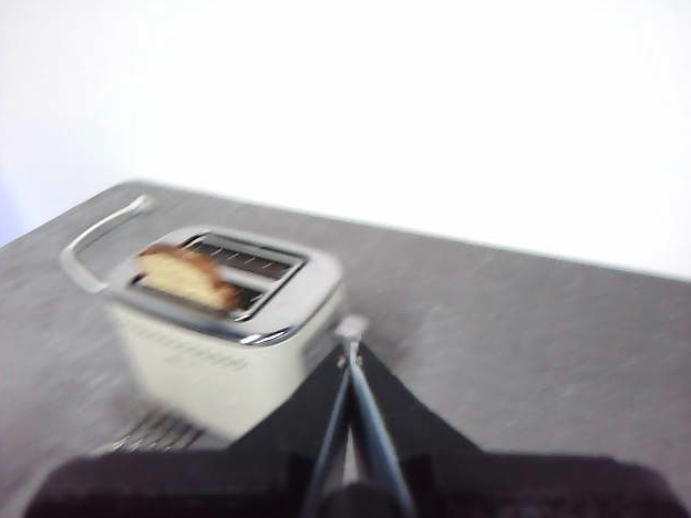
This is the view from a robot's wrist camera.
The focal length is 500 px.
what is distance between the surface at 18,374 and the surface at 388,456
Tell me briefly.
From the surface at 18,374 to the surface at 388,456 it is 76.8 centimetres.

Does the surface at 356,51 sit beyond the 33 centimetres mark from the camera? Reply YES or NO.
YES

How long would a straight line from the surface at 356,51 to the surface at 396,389 be? Tell me briefly.
distance from the surface at 356,51 to the surface at 396,389 is roughly 76.6 centimetres

If I drew a straight line from the surface at 233,393 to the surface at 586,90, how long would it be? Tell me briefly.
The distance of the surface at 233,393 from the surface at 586,90 is about 59.0 centimetres.

